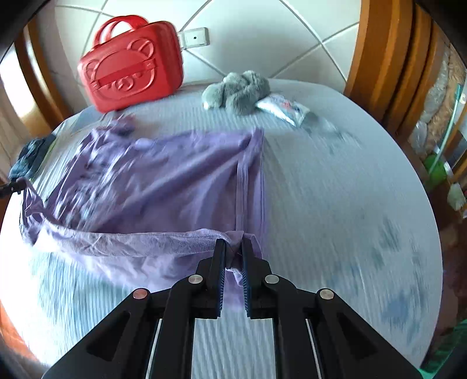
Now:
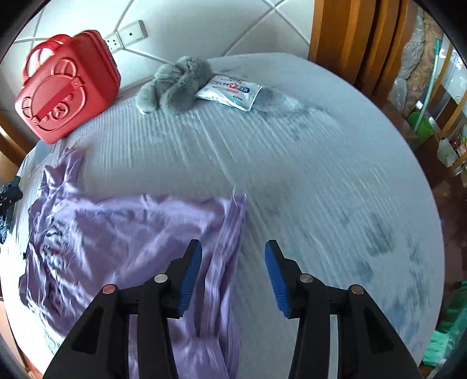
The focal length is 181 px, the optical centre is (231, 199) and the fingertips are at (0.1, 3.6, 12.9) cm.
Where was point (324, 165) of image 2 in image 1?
[351, 175]
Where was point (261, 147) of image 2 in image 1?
[305, 154]
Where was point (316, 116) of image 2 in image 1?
[348, 140]
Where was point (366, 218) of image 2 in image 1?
[380, 219]
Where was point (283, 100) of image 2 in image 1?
[324, 123]
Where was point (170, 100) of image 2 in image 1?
[235, 102]
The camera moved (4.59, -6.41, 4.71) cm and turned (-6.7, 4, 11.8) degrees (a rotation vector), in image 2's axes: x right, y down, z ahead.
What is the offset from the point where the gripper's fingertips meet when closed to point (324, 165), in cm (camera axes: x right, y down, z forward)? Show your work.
Same point in image 1: (351, 175)
Lens distortion: too large to triangulate
Depth ≈ 21.6 cm
Right of the camera ≈ 12.4 cm
Down from the camera ≈ -4.6 cm
Offset = (right, down, depth) − fingertips = (12.4, -4.6, 21.6) − (0.1, 3.6, 12.9) = (12.3, -8.2, 8.7) cm
Would the fingertips close on that exact spot? no
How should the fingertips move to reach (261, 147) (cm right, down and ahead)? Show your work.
Same point in image 1: (305, 154)
Lens distortion: too large to triangulate
Depth ≈ 23.6 cm
Right of the camera ≈ 4.1 cm
Down from the camera ≈ -7.0 cm
Offset = (right, down, depth) − fingertips = (4.1, -7.0, 23.6) − (0.1, 3.6, 12.9) = (4.0, -10.6, 10.7) cm
Would the fingertips close on that exact spot? no
